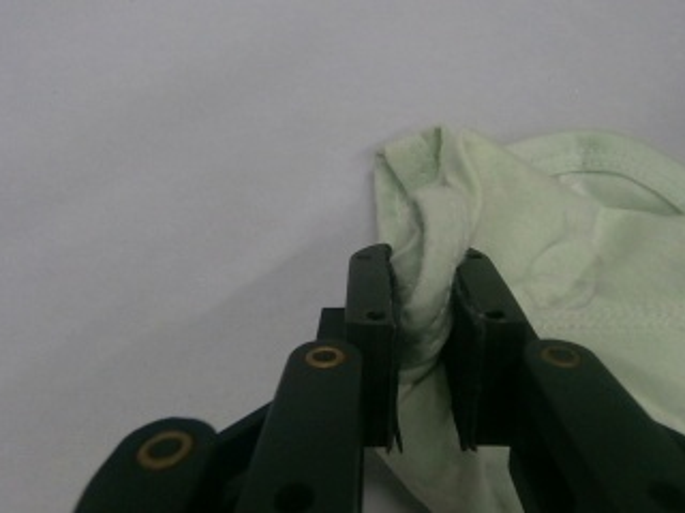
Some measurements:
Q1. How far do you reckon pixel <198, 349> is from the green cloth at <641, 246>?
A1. 9.9 centimeters

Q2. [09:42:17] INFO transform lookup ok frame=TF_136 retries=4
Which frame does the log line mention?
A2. The log line gives the frame as TF_136.

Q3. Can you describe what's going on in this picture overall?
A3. A dark two-fingered gripper is pinching a bunched-up part of a pale green piece of fabric. The fabric has stitched seams and lies crumpled on a plain, pale surface. The rest of the surface in view looks empty.

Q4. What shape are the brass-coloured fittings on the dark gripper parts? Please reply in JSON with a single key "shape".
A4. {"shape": "ring"}

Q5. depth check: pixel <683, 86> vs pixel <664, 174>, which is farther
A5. pixel <683, 86>

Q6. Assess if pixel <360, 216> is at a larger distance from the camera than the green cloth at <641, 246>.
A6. yes

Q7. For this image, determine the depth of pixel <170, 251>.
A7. 11.6 centimeters

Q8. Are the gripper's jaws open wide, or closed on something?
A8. The gripper is closed on a fold of the fabric.

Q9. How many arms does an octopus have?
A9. Eight arms

